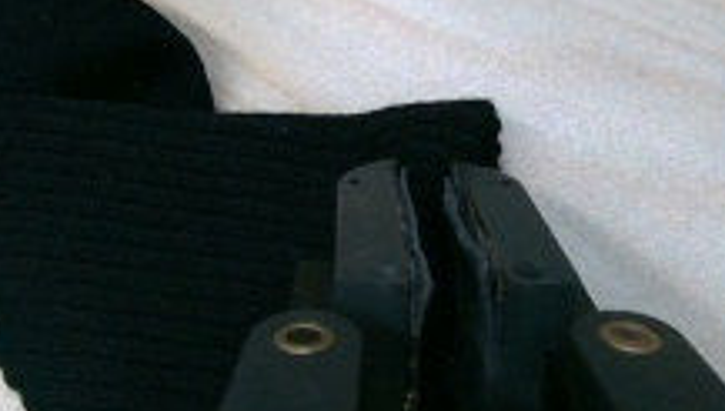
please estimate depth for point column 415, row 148 approx. 10.3 cm
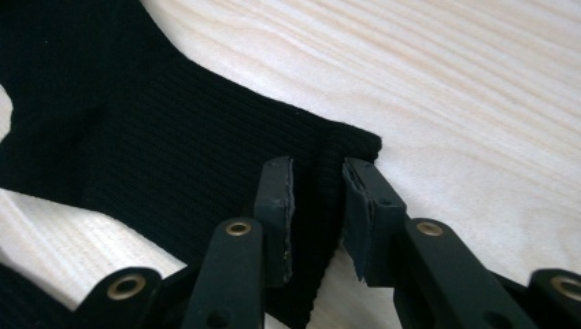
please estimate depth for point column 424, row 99 approx. 13.0 cm
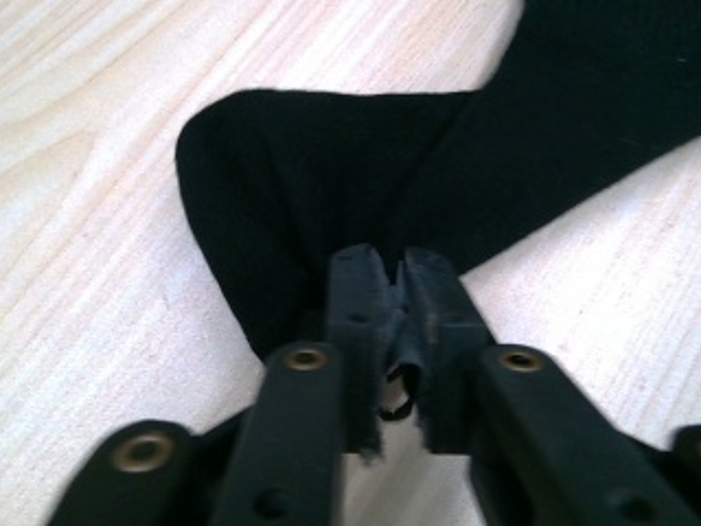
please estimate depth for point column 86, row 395 approx. 11.0 cm
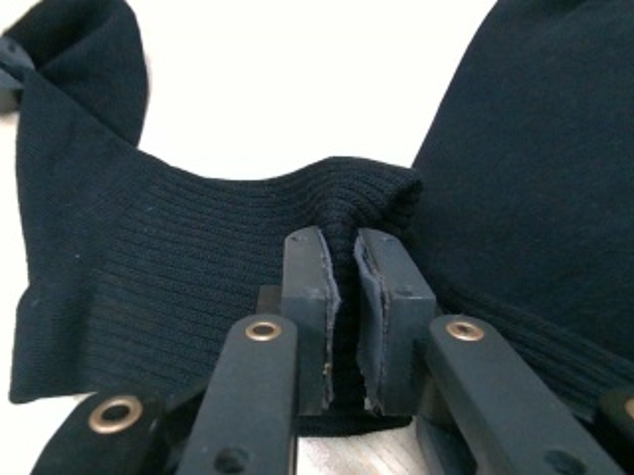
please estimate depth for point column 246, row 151 approx. 16.1 cm
